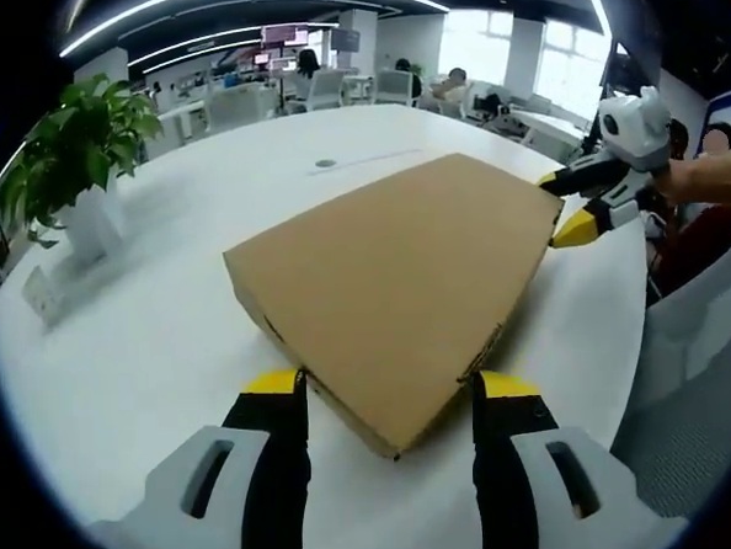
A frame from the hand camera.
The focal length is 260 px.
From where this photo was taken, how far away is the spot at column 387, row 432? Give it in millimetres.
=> 88 mm
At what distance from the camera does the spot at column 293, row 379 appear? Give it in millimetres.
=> 101 mm
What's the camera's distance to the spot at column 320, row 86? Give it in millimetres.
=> 2159 mm
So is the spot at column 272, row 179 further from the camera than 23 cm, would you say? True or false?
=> true
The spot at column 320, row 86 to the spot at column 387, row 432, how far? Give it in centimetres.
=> 290.5 cm
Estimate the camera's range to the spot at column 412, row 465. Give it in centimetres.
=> 14.4 cm
